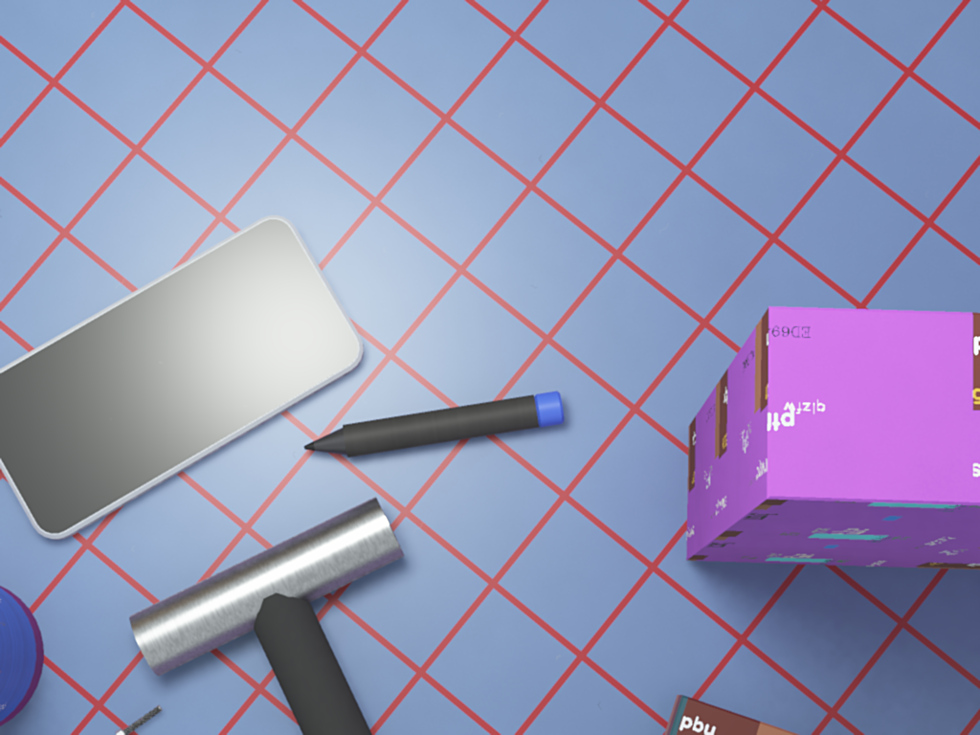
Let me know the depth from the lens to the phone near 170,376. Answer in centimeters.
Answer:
88.2
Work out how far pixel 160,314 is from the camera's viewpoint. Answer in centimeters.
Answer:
88.6
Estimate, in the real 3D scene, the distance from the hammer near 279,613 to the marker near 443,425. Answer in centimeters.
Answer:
10.1
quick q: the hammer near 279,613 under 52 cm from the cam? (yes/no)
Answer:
No.
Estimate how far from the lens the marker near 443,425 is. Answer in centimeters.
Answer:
87.3
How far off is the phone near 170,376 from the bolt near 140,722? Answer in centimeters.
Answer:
14.1
